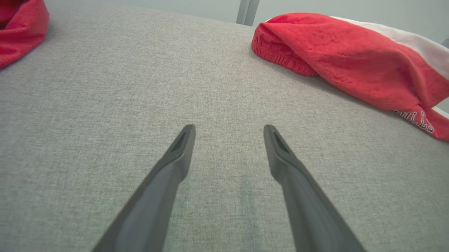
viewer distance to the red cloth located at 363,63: 0.200 meters
